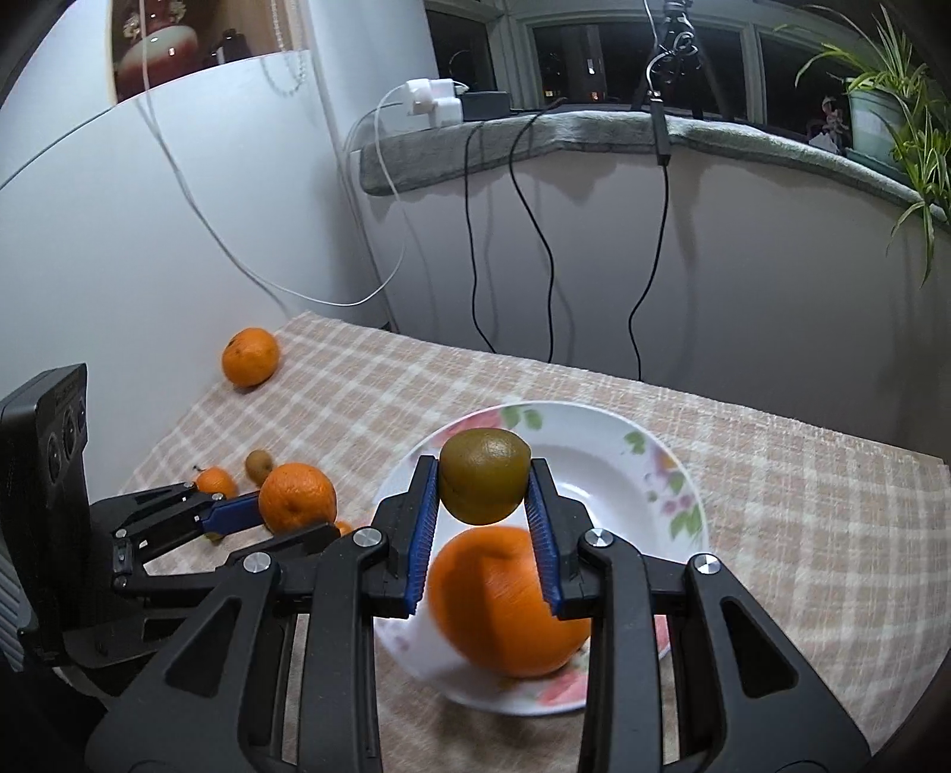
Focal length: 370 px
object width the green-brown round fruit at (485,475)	2.8 cm
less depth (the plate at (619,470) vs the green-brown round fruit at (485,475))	the green-brown round fruit
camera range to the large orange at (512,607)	11.0 cm
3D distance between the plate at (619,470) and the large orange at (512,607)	11.1 cm
